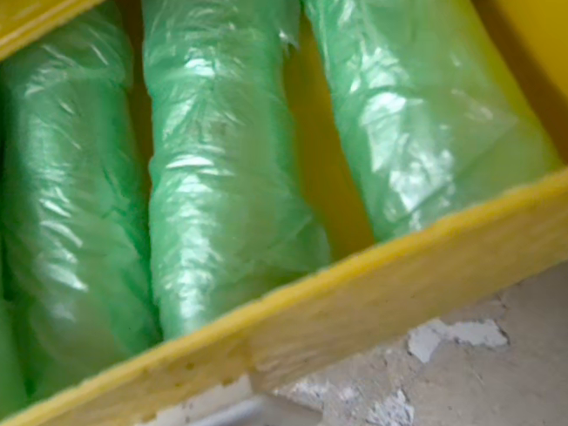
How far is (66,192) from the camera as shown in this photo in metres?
0.12

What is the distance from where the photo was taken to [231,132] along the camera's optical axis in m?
0.12

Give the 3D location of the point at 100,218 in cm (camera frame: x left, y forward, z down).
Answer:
(3.9, 12.3, 0.1)

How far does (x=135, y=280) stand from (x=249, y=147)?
0.04 meters

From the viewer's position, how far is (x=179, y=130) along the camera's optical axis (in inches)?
4.67

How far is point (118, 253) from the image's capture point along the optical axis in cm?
12.3

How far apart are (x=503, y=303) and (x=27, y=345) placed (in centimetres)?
15.7

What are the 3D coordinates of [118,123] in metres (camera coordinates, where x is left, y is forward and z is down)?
(0.038, 0.130, -0.019)

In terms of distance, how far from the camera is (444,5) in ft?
0.38

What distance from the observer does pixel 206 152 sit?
0.12 metres

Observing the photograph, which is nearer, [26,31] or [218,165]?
[26,31]

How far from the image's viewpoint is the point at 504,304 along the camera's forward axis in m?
0.21

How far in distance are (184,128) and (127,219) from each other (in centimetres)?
2.3

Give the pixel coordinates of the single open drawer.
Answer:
(399, 288)

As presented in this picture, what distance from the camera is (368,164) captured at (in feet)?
0.39

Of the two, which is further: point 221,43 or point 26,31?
point 221,43

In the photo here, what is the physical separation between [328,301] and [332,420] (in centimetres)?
14.1
